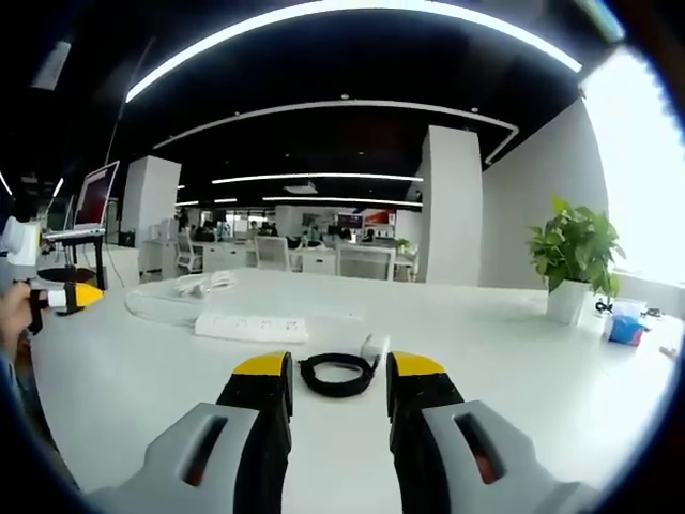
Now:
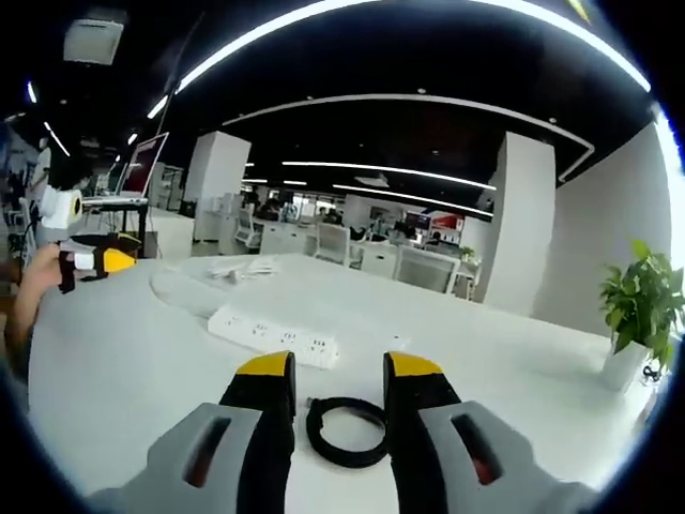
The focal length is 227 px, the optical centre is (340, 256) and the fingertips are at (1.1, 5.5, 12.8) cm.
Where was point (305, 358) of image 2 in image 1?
[284, 337]
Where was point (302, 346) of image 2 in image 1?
[279, 329]
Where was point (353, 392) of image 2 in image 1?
[332, 350]
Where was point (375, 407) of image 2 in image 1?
[353, 357]
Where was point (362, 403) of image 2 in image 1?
[342, 356]
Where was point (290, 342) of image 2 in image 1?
[268, 326]
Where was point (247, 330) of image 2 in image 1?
[231, 325]
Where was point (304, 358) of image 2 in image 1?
[283, 337]
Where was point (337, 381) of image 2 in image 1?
[317, 348]
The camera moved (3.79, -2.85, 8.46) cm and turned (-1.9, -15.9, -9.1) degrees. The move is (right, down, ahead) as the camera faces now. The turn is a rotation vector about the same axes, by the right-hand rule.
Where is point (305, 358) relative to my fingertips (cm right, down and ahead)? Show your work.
In image 1: (284, 337)
Lens distortion: too large to triangulate
Estimated depth ~ 29.9 cm
Right of the camera ~ -5.0 cm
Down from the camera ~ 14.6 cm
From the fingertips = (right, down, depth) - fingertips = (-5.0, 14.6, 29.9) - (1.1, 5.5, 12.8) = (-6.1, 9.1, 17.1) cm
Between the fingers? no
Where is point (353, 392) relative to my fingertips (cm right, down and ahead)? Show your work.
In image 1: (332, 350)
Lens distortion: too large to triangulate
Estimated depth ~ 25.8 cm
Right of the camera ~ 1.7 cm
Down from the camera ~ 17.9 cm
From the fingertips = (right, down, depth) - fingertips = (1.7, 17.9, 25.8) - (1.1, 5.5, 12.8) = (0.6, 12.4, 13.0) cm
Between the fingers? no
